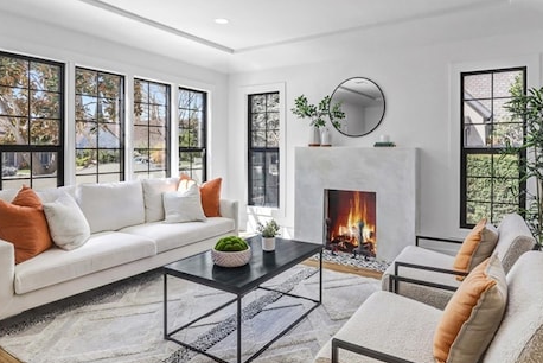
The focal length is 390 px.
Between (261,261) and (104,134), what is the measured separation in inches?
104

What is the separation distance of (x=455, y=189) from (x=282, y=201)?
7.45 ft

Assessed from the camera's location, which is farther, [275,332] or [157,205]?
[157,205]

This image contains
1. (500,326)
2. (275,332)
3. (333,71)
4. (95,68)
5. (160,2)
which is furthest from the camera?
(333,71)

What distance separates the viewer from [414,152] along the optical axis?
4257mm

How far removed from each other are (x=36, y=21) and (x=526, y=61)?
15.9 feet

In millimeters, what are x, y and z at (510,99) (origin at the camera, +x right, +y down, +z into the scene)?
(2493, -865, 4012)

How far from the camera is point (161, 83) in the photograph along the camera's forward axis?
504 centimetres

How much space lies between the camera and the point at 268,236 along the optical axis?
3.08 metres

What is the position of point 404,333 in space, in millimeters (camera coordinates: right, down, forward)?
(610, 693, 1829)

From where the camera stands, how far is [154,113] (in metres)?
5.00

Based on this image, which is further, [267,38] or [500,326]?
[267,38]

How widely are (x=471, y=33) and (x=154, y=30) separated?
3.38 metres

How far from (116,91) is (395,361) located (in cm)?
418

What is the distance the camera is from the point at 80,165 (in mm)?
4191

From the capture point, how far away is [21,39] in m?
3.54

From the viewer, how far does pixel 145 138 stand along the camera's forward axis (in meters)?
4.89

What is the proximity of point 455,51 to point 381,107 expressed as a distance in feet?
3.30

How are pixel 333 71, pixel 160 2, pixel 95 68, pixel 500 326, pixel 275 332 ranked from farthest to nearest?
pixel 333 71 → pixel 95 68 → pixel 160 2 → pixel 275 332 → pixel 500 326

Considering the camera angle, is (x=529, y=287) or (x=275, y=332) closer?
(x=529, y=287)

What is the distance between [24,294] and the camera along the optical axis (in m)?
2.76

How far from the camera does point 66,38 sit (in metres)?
3.91

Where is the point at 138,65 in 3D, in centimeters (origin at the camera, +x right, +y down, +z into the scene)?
(-162, -141, 465)
